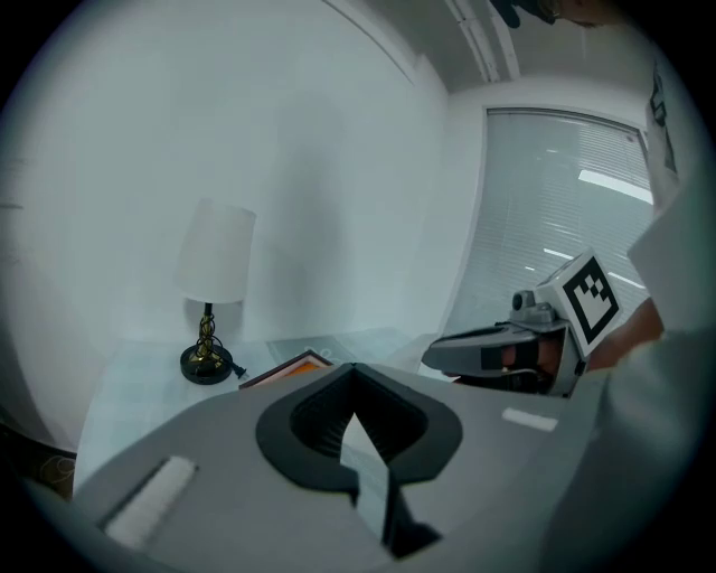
the spot at (209, 224) or the spot at (360, 203) in front: the spot at (209, 224)
far object the spot at (309, 221) vs the spot at (452, 181): the spot at (452, 181)
camera range to the spot at (339, 216): 575 mm
the spot at (269, 214) depth estimate: 415 mm
